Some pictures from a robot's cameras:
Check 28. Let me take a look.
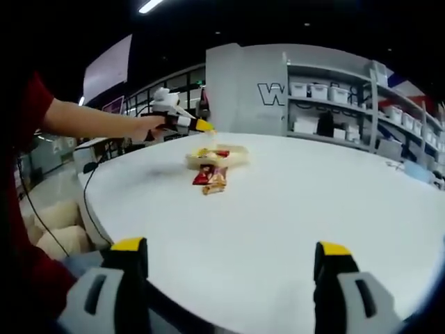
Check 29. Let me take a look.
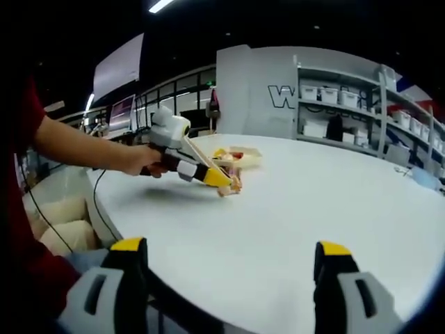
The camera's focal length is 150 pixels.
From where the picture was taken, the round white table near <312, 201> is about 10 inches away.
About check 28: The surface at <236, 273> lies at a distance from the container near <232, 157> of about 12 inches.
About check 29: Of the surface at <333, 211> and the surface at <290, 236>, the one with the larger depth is the surface at <333, 211>.
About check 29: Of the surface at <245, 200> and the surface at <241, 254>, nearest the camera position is the surface at <241, 254>.
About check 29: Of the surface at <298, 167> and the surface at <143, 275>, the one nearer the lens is the surface at <143, 275>.
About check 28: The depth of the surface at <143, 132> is 13 inches.
